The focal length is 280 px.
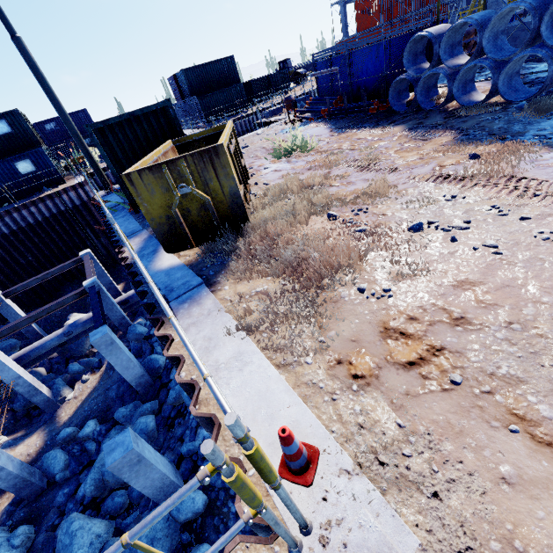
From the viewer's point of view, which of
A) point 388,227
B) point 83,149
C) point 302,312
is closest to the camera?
point 302,312

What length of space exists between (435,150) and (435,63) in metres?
4.98

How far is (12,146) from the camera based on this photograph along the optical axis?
2068 centimetres

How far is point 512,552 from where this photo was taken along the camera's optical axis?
59.5 inches

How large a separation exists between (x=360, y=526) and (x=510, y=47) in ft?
40.8

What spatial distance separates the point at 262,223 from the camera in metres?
5.43

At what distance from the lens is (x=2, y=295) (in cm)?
1594

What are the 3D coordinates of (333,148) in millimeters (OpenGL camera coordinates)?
(1914, 4288, -9405)

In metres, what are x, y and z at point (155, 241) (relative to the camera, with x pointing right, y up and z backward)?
(-2.85, 0.83, -6.63)

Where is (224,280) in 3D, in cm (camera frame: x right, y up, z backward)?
(-84, -6, -457)

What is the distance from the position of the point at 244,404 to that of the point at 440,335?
1.97 m

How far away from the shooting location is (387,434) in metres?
2.15

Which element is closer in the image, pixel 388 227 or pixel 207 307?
pixel 207 307

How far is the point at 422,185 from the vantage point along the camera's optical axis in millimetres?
5517

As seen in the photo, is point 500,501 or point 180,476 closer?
point 500,501

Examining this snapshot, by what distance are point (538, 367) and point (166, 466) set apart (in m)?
8.23

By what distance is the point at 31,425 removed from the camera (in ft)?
47.3

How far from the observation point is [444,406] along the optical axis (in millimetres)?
2176

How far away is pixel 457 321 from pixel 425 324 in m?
0.30

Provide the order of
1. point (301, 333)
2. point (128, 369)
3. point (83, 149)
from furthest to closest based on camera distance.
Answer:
point (83, 149) → point (128, 369) → point (301, 333)

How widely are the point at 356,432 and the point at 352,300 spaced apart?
4.77 ft

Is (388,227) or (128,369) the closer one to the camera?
(388,227)

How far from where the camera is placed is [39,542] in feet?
28.7
